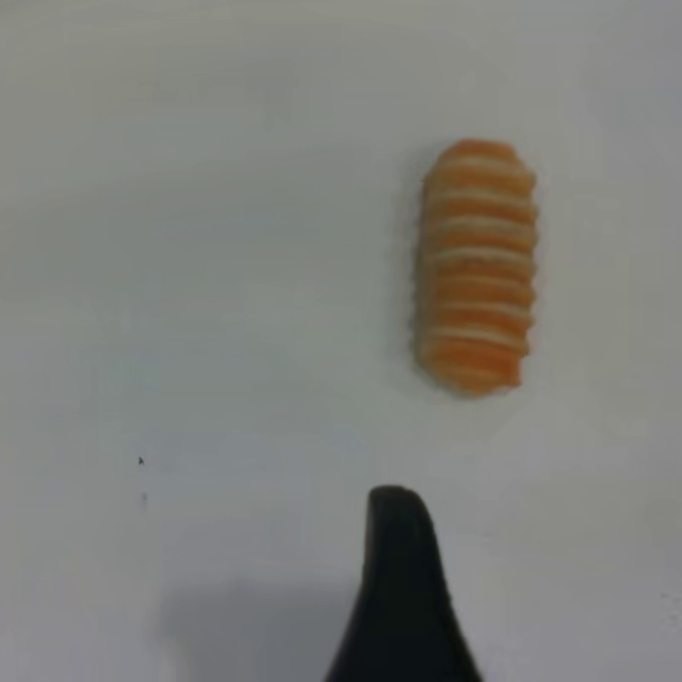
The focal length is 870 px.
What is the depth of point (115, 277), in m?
0.52
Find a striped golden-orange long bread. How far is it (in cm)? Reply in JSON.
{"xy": [478, 264], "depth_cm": 46.9}
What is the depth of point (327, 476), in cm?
48.0
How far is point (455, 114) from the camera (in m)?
0.54
